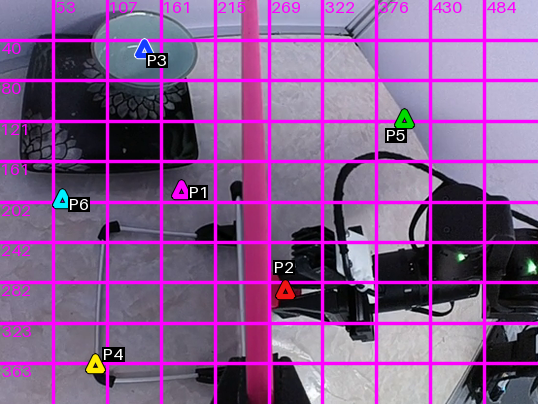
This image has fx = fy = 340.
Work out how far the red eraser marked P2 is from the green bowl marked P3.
31.5 cm
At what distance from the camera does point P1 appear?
37.2 cm
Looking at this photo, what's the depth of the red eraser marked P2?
32.2 cm
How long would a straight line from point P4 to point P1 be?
20.5 cm
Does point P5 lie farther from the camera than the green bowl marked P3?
yes
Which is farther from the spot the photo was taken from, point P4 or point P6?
point P6
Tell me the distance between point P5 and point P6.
64.7 cm
